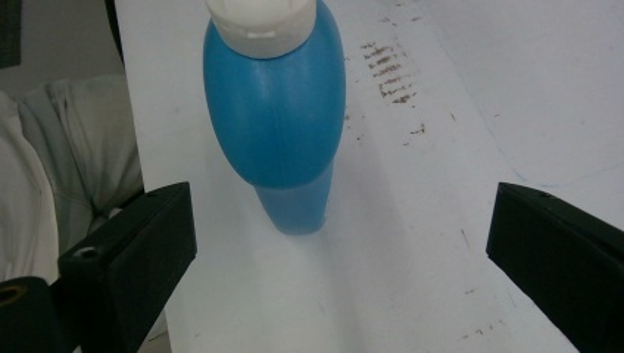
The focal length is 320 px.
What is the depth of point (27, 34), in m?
1.144
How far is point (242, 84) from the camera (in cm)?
10.5
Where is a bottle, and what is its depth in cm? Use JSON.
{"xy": [274, 62], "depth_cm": 10.1}
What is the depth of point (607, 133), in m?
0.278
